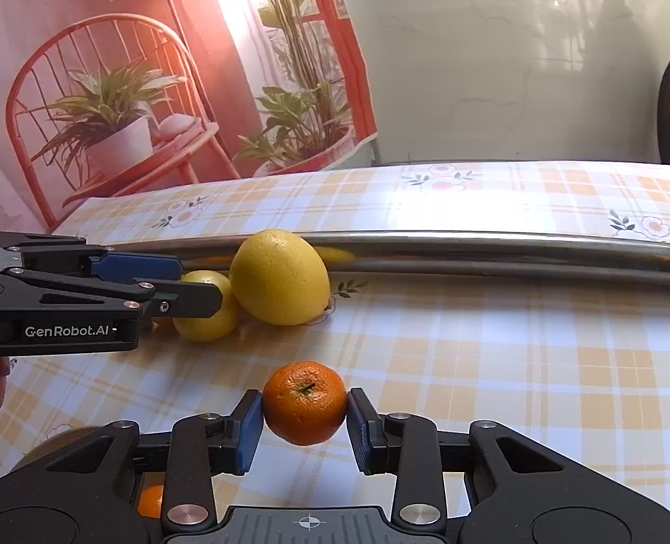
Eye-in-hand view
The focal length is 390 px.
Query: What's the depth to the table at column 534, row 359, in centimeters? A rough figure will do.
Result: 18
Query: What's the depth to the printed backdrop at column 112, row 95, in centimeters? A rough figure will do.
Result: 62
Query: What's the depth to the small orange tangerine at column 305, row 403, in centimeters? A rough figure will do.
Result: 12
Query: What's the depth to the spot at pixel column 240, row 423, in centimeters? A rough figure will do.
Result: 10
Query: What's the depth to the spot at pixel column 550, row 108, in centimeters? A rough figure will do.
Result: 106
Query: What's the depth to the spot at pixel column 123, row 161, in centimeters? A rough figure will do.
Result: 68
